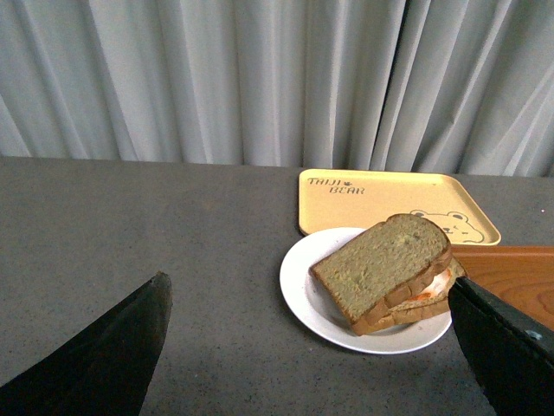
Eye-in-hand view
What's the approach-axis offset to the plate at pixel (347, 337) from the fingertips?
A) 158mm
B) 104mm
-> A)
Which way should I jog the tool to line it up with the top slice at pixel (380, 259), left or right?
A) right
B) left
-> A)
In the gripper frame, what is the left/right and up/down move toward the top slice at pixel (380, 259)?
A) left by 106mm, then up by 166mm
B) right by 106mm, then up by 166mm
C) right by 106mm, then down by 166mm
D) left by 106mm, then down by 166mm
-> C)
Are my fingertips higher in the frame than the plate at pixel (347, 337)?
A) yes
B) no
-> A)
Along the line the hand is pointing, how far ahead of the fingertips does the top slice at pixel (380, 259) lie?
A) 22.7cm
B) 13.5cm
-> A)
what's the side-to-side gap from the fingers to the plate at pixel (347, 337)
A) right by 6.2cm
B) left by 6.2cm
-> A)
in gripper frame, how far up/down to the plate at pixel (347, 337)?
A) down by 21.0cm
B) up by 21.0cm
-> A)
